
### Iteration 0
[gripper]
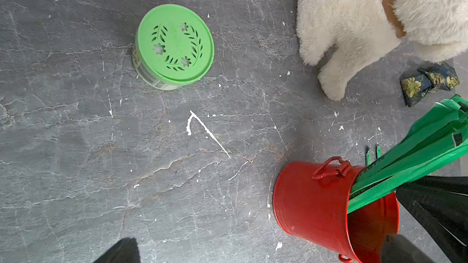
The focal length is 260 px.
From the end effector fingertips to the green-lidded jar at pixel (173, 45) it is 182 mm.
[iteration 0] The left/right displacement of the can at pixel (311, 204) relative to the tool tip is 53 mm to the right.

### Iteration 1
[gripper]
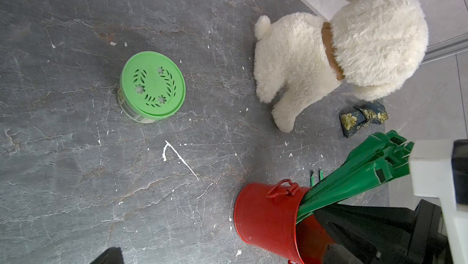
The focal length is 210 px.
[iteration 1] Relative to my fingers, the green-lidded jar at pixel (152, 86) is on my left.

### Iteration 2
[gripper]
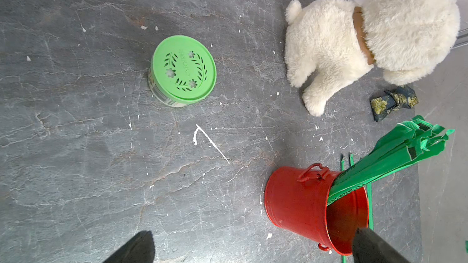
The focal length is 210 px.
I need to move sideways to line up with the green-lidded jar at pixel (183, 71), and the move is 74 mm to the left.
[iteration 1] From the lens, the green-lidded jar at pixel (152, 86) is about 222 mm away.
